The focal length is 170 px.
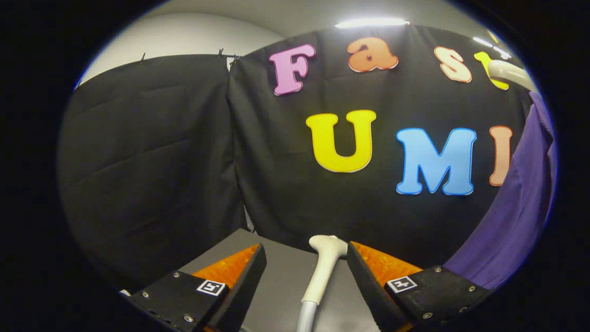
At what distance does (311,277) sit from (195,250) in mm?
873

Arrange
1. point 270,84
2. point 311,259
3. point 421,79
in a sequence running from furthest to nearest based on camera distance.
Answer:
point 270,84, point 421,79, point 311,259

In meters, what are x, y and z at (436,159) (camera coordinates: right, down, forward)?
(0.566, -0.038, 0.515)

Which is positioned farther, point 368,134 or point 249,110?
point 249,110

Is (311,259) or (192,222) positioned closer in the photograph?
(311,259)

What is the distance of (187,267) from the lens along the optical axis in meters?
0.338

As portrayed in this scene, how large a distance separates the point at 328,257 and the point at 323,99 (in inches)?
28.14

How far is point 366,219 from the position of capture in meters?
0.736

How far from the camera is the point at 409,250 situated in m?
0.628

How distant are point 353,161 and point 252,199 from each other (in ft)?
2.027

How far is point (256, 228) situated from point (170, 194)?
58.5 centimetres

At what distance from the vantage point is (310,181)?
0.851 metres

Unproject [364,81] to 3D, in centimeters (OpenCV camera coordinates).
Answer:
(29.7, -43.0, 62.7)

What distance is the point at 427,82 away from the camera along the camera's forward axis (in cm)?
46.2

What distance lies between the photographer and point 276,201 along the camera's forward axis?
947 mm

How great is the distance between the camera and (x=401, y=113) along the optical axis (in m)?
0.574

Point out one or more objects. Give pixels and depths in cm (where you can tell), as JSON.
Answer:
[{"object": "black cloth wall", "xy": [163, 155], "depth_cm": 66.2}, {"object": "grey tabletop", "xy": [278, 284], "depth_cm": 29.4}, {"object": "purple garment", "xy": [521, 202]}]

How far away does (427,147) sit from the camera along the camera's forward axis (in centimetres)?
53.2
